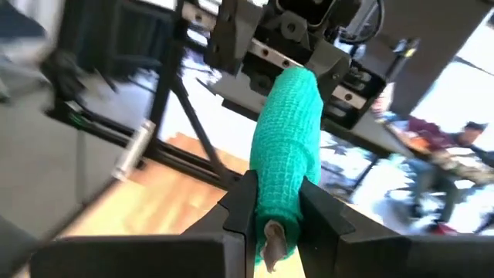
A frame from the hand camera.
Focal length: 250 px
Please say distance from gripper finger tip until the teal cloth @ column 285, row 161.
Roughly 1.9 cm.
